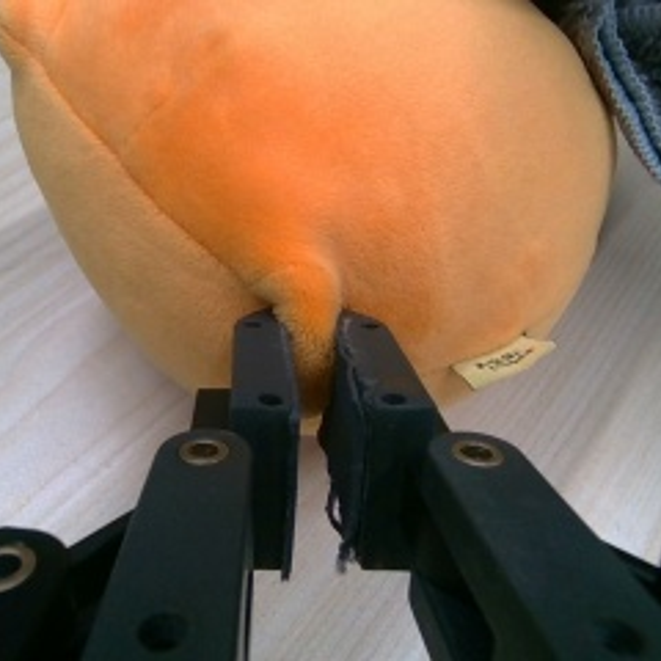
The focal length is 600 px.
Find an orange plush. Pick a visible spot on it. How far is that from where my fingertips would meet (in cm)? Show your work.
Where the fingertips would meet: pixel (304, 370), depth ≈ 11.4 cm
Orange plush: pixel (315, 158), depth ≈ 8.8 cm
Ahead = object depth − fingertip depth = 8.8 − 11.4 = -2.6 cm
Right of the fingertips ≈ -0.1 cm
Down from the fingertips ≈ -3.3 cm
Distance = √(ahead² + right² + down²) = √((-2.6)² + (-0.1)² + (-3.3)²) = 4.2 cm
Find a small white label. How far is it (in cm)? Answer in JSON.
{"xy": [502, 364], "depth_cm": 10.4}
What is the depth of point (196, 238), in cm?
9.4
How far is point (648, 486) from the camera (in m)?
0.16
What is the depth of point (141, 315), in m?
0.11
